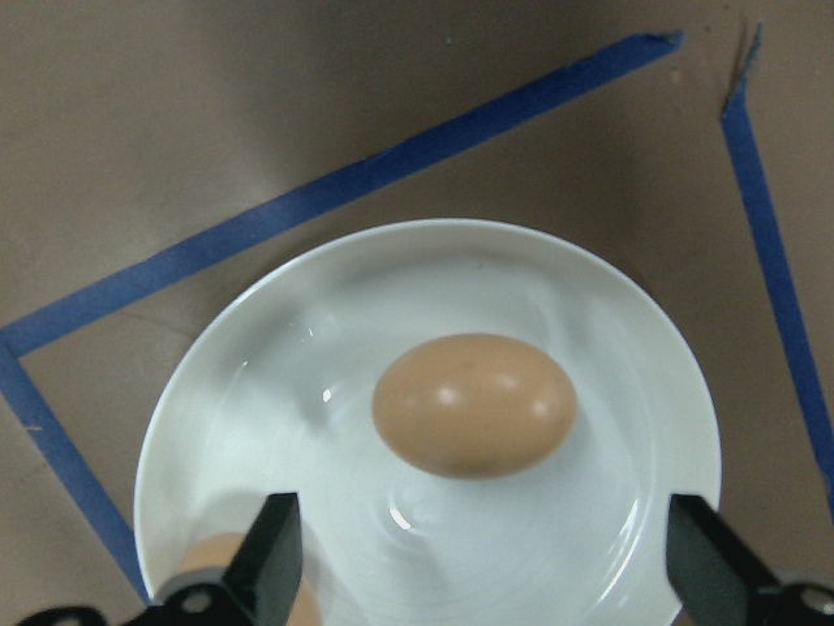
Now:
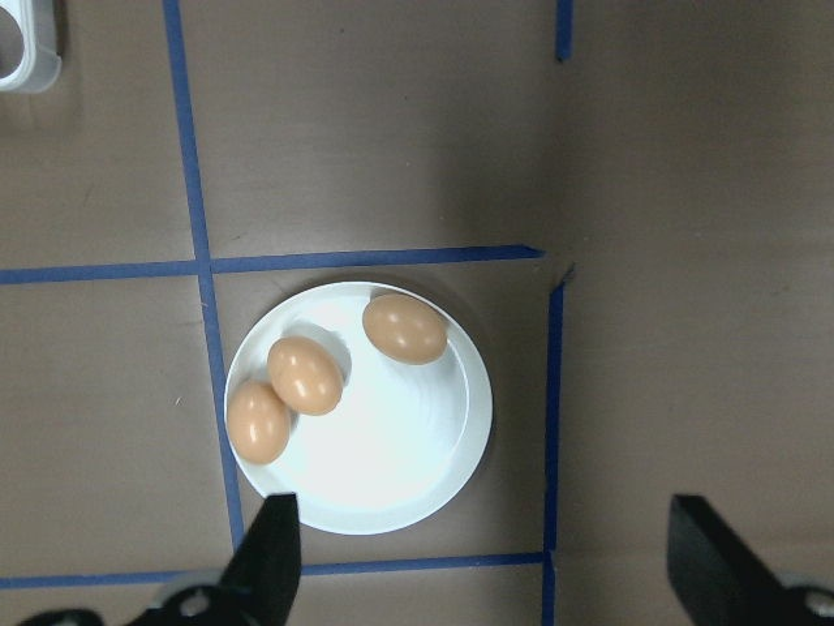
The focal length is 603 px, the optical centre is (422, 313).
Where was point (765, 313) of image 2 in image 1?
out of view
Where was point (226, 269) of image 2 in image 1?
[42, 336]
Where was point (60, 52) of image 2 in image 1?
out of view
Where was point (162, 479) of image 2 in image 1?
out of view
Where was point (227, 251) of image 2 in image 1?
[27, 300]
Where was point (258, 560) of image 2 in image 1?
on the gripper
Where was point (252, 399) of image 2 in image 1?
hidden
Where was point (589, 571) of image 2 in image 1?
out of view
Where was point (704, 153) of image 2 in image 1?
out of view
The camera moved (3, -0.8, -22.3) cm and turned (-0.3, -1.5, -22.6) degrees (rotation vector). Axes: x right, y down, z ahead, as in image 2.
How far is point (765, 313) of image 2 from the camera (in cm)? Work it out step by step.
In image 1: out of view, so can't triangulate
Depth by eye ≈ 41.8 cm
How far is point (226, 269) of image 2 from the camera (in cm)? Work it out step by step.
In image 1: (42, 336)
Lens distortion: small
Corrected for the turn = (42, 336) rotated by (0.3, 1.5, 22.6) degrees = (84, 190)
Shift in x = 84 - 226 = -142 px
Pixels from centre = 84 - 422 = -338 px
Depth = (focal length * move right - pixels from centre * move ahead) / shift = (603 * 3 - (-338) * (-22.3)) / (-142) = (1809 - 7537.4) / (-142) = -5728.4 / (-142) = 40.3 cm
